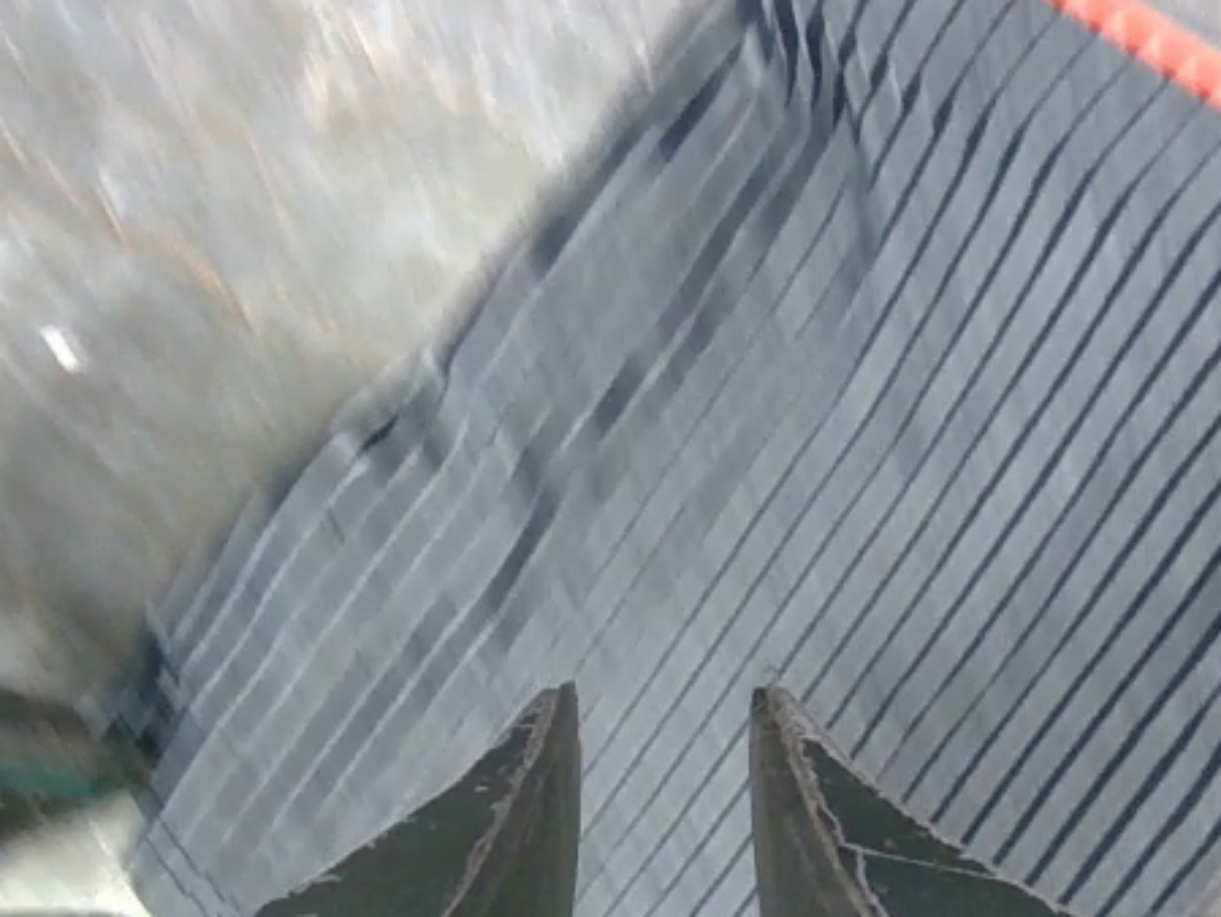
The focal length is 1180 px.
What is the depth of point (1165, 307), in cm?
19.9
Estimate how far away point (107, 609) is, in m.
0.241
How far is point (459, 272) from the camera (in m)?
0.220
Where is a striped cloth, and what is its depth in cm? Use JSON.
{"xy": [1005, 405], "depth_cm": 20.5}
